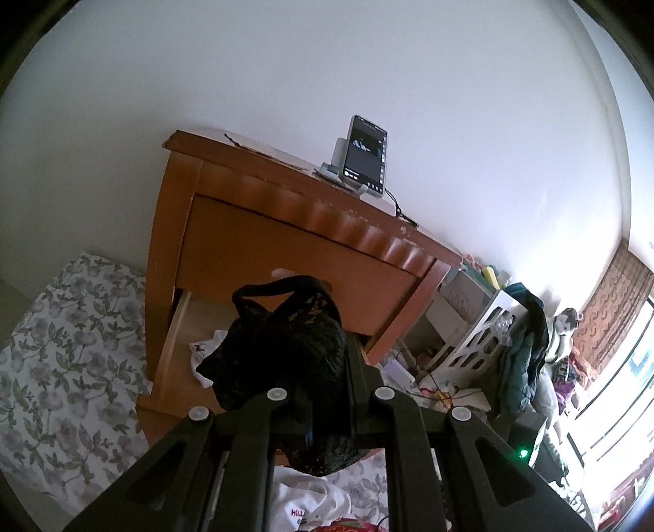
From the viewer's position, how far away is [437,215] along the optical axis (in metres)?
0.793

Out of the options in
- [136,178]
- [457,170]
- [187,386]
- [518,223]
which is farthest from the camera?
[518,223]

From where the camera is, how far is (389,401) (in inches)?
2.87

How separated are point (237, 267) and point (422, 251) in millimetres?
286

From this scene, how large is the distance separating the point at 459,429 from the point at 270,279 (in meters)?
0.332

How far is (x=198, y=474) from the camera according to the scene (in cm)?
4.5

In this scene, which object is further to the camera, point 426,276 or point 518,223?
point 518,223

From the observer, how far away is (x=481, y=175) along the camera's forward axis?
0.738 m

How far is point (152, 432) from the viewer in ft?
0.670

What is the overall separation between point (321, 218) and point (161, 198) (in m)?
0.213

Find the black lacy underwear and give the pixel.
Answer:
(286, 352)

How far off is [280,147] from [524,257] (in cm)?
127.8

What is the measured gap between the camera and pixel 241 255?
33.2 centimetres

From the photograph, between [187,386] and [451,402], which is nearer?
[187,386]

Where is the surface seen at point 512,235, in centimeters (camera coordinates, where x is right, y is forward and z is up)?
(87.5, 92.6, 21.1)

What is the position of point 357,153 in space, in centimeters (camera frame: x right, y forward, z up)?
(4.9, 35.4, 19.9)

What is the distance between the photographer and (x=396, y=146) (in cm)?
64.2

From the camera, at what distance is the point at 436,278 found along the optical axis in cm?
42.4
